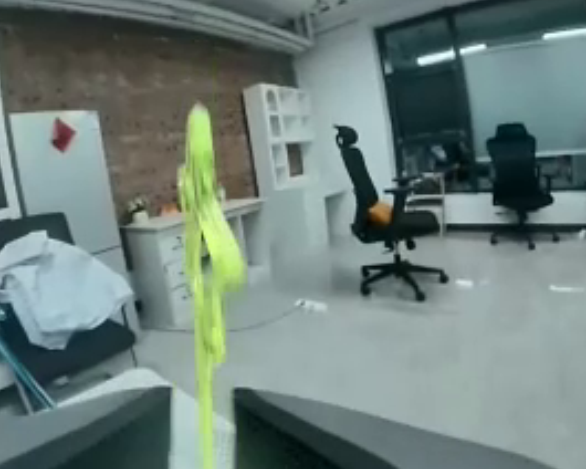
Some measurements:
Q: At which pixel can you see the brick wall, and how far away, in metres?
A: (149, 65), 2.57m
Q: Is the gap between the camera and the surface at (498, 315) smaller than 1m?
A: no
